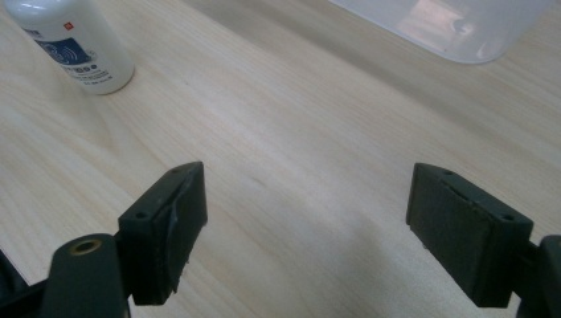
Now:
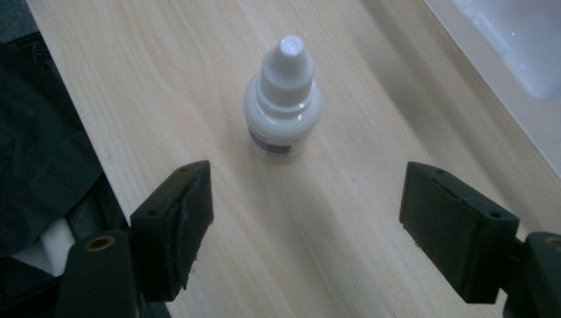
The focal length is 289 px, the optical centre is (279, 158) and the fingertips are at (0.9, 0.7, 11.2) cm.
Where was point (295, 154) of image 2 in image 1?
[123, 78]
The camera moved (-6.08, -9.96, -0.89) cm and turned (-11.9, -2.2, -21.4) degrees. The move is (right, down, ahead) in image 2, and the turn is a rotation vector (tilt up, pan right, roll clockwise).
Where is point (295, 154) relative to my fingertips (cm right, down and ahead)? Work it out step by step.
Same point in image 1: (123, 78)
Lens distortion: small
With the camera's turn undone = (123, 78) rotated by (11.9, 2.2, 21.4) degrees = (176, -44)
Parallax in y = -44 - 154 = -198 px
Pixels from centre = -44 - 158 = -202 px
Depth = (focal length × move down - pixels from centre × move ahead) / parallax = (289 × (-9.96) - (-202) × (-0.89)) / (-198) = (-2878.44 - 179.78) / (-198) = -3058.22 / (-198) = 15.4 cm
Right of the camera = (x - centre x) × depth / focal length = (295 - 279) × 15.4 / 289 = 0.9 cm
Down from the camera = (y - centre y) × depth / focal length = (154 - 158) × 15.4 / 289 = -0.2 cm
From the fingertips = (right, down, depth) - fingertips = (0.9, -0.2, 15.4) - (0.9, 0.7, 11.2) = (0.0, -0.9, 4.2) cm
Between the fingers? no
